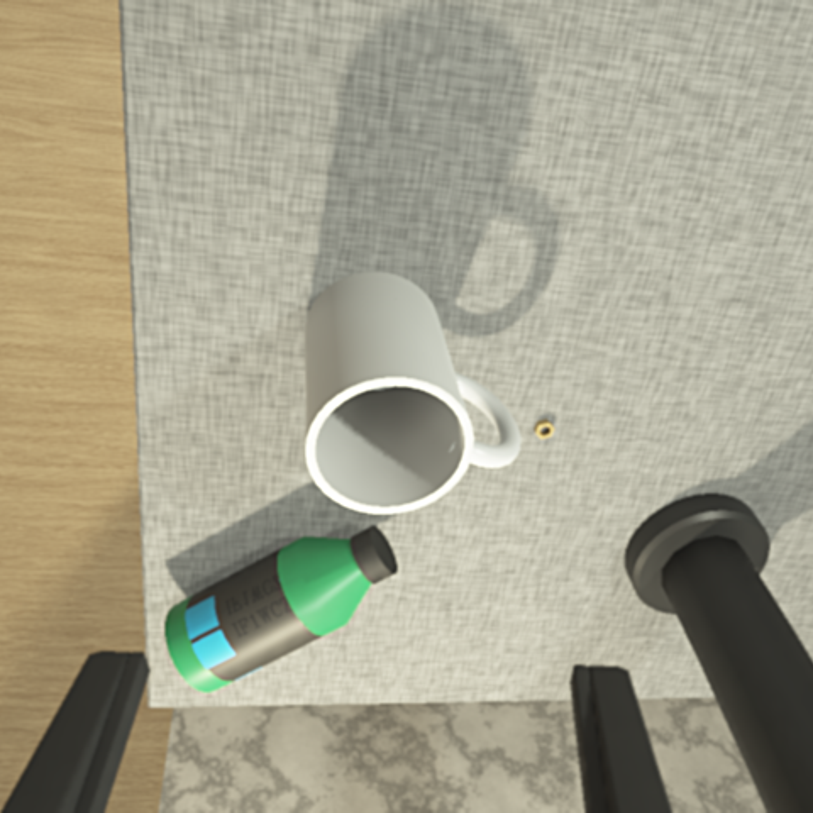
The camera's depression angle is 56°.
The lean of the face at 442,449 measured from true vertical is 0°.
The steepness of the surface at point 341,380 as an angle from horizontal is 90°.
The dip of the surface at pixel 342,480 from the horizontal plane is 90°.
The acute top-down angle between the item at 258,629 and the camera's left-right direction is 30°.
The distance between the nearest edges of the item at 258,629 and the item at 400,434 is 8 cm.
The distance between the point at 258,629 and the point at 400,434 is 14 cm.
